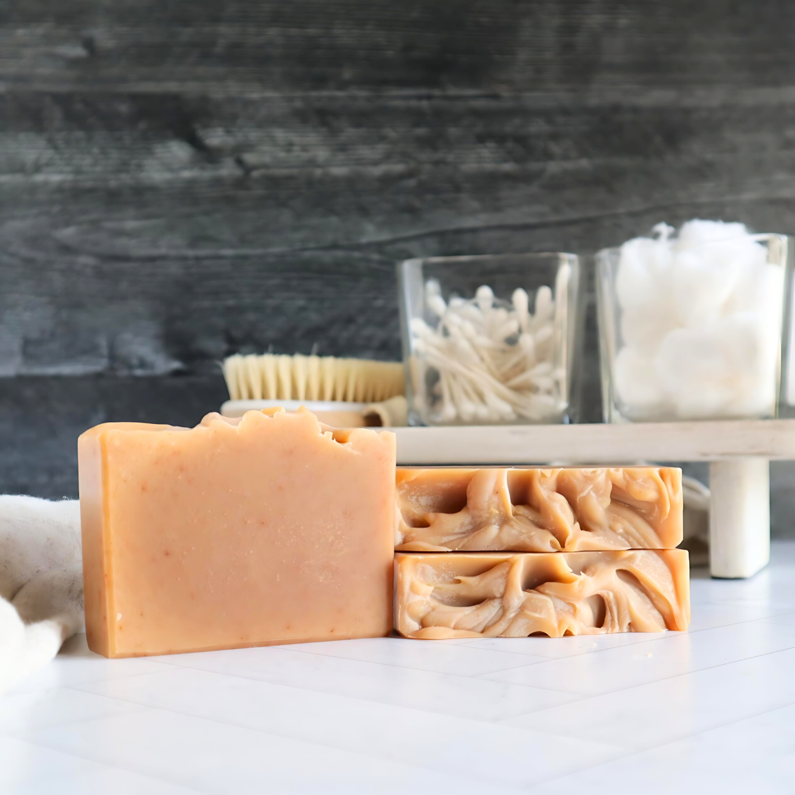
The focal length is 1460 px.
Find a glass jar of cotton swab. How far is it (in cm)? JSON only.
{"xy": [490, 337], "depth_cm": 62.6}
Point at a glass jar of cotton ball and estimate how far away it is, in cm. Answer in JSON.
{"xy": [692, 324], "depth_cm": 58.5}
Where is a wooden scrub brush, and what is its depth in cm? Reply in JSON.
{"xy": [318, 386], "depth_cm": 65.7}
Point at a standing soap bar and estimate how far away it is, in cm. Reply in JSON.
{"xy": [236, 533], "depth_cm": 45.3}
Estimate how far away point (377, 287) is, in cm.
74.9
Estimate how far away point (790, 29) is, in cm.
72.3
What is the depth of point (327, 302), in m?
0.748
